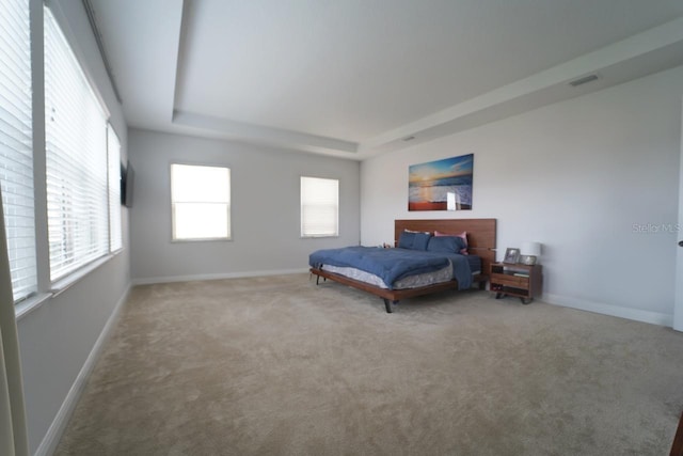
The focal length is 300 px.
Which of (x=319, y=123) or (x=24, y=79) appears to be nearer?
(x=24, y=79)

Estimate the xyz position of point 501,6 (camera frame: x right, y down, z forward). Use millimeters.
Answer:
(1281, -1774, 2400)

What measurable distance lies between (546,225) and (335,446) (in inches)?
157

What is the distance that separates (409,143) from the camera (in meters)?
5.82

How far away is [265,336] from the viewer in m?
2.86

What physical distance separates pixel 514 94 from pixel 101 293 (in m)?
4.97

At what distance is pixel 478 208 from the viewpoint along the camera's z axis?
4914 millimetres

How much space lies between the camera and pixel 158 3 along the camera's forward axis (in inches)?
85.5

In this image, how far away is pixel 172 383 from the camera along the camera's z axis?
2.02 m

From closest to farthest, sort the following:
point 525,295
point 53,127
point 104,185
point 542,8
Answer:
point 53,127 → point 542,8 → point 104,185 → point 525,295

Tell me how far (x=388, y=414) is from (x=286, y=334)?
4.77 feet

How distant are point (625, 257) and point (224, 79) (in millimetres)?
5116

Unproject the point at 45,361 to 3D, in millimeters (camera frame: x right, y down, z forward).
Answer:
(-1395, 628, 1408)

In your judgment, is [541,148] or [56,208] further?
[541,148]

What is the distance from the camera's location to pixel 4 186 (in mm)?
1133

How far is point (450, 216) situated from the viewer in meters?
5.34

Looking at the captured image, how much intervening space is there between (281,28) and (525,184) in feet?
12.3

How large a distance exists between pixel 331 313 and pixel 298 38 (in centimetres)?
292

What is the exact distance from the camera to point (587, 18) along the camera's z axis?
2.54 meters

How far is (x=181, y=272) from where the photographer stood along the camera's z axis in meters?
5.42

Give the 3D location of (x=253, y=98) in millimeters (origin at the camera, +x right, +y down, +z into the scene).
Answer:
(-1238, -1816, 4203)

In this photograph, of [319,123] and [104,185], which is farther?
[319,123]

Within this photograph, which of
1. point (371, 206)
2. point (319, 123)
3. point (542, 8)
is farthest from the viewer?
point (371, 206)
